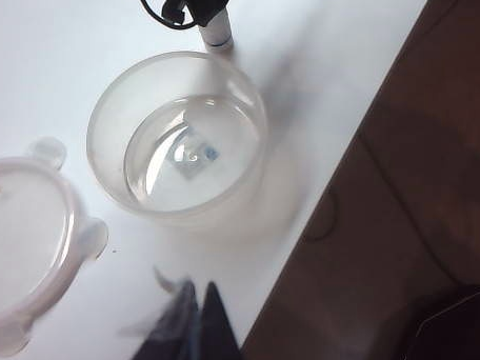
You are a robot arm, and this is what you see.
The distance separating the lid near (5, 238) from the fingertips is 43 cm.
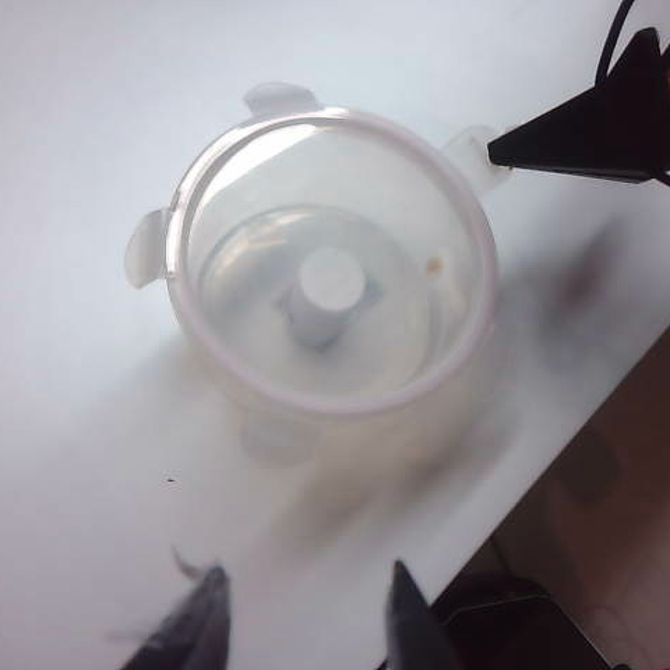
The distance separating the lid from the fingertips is 23 cm.
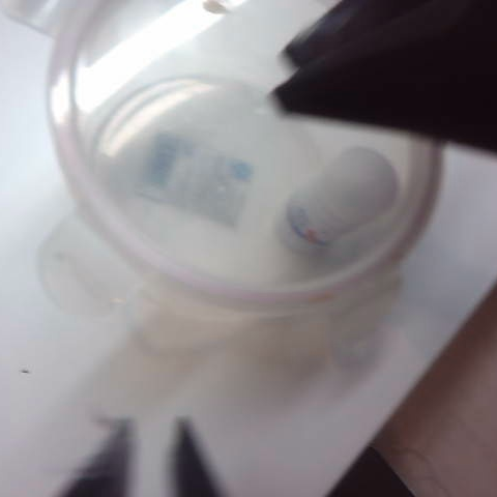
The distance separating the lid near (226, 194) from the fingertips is 18 cm.
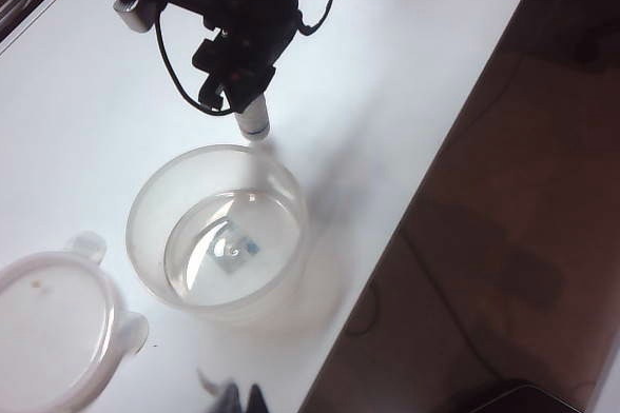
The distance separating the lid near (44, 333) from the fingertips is 43 cm.
